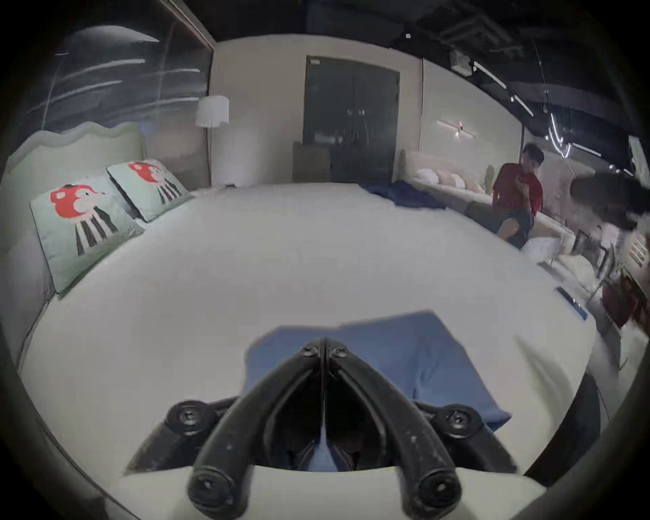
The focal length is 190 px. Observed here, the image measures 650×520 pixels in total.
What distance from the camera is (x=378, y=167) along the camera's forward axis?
9.065 feet

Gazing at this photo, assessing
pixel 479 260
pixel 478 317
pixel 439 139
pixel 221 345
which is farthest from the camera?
pixel 439 139

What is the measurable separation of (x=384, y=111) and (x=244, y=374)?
3.344 meters

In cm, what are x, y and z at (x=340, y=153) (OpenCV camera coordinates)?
(22.1, -157.9, 255.4)

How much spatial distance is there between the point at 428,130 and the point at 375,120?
3.246 ft

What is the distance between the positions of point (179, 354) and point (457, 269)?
50.4 centimetres

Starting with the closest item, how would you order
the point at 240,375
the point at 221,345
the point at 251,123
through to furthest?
the point at 240,375 → the point at 221,345 → the point at 251,123

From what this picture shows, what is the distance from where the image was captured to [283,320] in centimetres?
23.4

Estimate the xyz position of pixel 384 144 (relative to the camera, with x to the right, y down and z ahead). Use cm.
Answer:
(91.5, -180.6, 257.4)

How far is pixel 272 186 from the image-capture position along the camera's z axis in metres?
1.119

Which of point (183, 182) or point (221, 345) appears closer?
point (221, 345)

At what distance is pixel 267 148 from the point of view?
230.1 centimetres

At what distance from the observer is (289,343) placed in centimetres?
20.3

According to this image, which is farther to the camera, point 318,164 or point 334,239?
point 318,164

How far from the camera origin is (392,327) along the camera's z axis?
0.225 m

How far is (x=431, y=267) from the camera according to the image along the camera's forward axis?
1.170 ft

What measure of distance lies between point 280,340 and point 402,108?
3.469m

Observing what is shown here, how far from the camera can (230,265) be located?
339 mm

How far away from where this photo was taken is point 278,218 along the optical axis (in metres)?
0.571

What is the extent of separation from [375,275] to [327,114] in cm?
282.0

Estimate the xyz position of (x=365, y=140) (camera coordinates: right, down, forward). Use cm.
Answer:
(60.9, -180.4, 250.7)

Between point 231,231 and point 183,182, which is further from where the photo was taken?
point 183,182

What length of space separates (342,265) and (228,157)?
2720 millimetres
